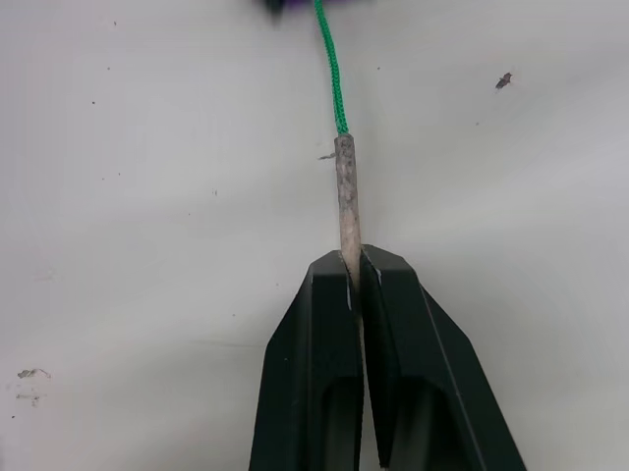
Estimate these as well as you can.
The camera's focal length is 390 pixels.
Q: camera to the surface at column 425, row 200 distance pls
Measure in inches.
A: About 4.1 in.
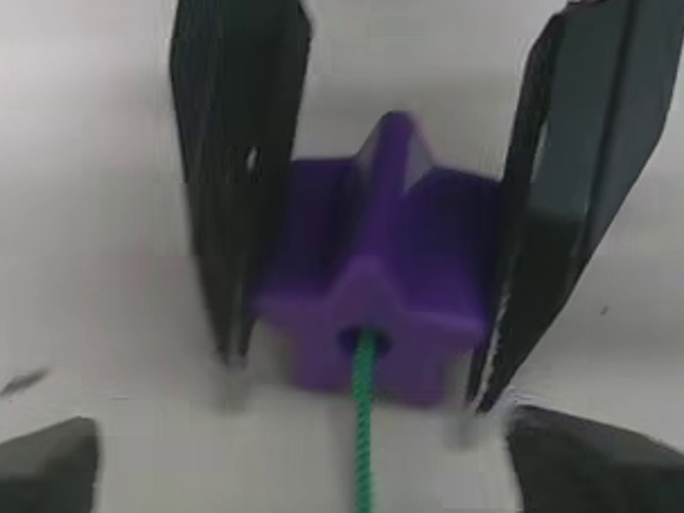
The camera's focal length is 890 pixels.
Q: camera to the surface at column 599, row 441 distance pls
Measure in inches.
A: About 3.3 in.
